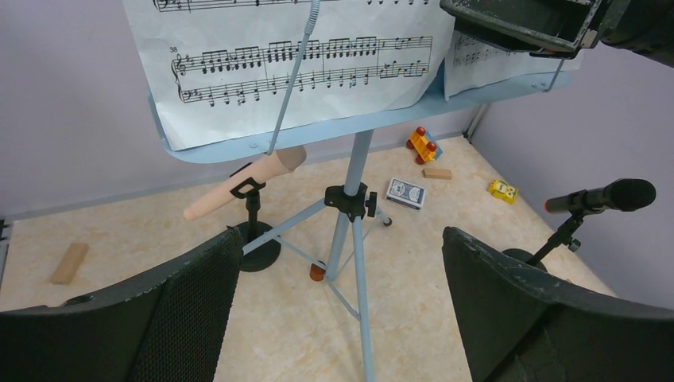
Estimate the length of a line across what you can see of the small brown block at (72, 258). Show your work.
Physical span ≈ 7.7 cm
Opposite edges: (58, 283), (82, 243)
Apparent span = √((82 - 58)² + (283 - 243)²) = 47 px
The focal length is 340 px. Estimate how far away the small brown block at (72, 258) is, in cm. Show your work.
Distance from the camera = focal length · physical span / apparent span = 340 · 7.7 / 47 = 55.7 cm
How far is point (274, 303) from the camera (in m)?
0.62
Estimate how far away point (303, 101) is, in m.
0.25
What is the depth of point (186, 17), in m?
0.19
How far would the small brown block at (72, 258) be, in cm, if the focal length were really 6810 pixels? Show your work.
Distance from the camera = focal length · physical span / apparent span = 6810 · 7.7 / 47 = 1115.7 cm
